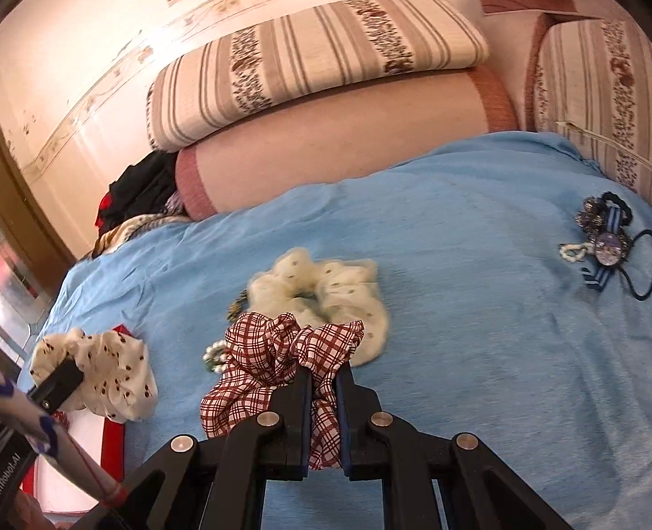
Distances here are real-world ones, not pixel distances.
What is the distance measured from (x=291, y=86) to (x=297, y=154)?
0.143 metres

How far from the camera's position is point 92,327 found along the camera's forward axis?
389 mm

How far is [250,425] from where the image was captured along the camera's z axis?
6.7 cm

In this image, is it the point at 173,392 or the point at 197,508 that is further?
the point at 173,392

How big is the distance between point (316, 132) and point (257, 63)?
19.6 cm

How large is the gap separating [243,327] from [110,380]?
0.348 ft

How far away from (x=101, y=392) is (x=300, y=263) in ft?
0.652

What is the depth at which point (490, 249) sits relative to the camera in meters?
0.259

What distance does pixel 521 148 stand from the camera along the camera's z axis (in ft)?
1.313

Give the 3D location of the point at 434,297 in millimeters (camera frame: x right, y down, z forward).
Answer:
(100, 28, 241)

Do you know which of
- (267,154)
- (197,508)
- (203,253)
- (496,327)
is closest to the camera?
(197,508)

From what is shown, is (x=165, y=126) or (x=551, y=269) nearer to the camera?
(x=551, y=269)

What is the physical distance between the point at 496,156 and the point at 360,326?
0.458 m

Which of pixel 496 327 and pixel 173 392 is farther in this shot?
pixel 173 392

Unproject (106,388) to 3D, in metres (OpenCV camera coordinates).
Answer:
(-0.144, 0.076, 0.125)

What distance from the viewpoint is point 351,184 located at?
1.551ft

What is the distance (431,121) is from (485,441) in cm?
54.2

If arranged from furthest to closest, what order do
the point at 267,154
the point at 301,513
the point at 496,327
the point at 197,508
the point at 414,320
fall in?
the point at 267,154 → the point at 414,320 → the point at 496,327 → the point at 301,513 → the point at 197,508

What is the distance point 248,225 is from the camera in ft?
1.540

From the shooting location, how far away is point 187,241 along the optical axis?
503mm

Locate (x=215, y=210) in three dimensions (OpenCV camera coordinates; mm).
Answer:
(-250, -129, 589)

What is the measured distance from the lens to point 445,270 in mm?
260

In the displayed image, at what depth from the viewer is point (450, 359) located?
192 millimetres
